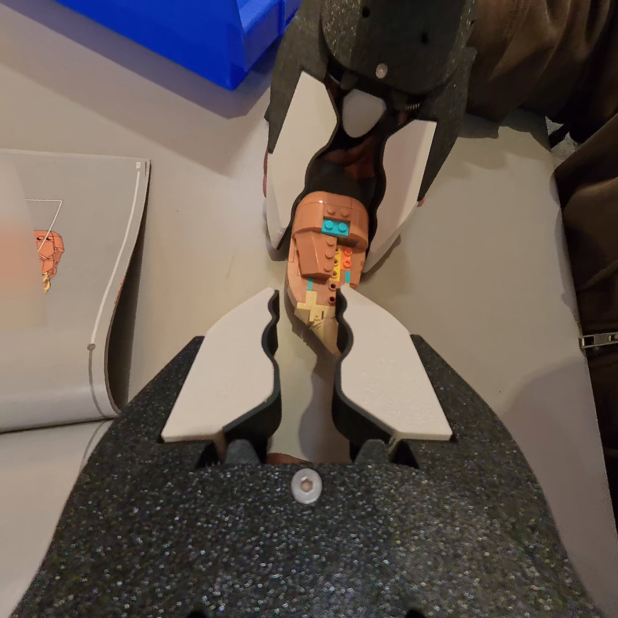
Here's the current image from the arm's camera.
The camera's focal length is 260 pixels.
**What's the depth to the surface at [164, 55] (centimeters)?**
22.3 cm.

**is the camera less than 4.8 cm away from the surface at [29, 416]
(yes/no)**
No.

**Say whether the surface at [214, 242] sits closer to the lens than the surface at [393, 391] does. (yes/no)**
No.

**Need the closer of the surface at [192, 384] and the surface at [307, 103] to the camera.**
The surface at [192, 384].

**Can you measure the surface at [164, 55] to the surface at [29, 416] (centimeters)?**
28.7 cm.

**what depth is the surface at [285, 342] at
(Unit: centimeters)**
17.2 cm.

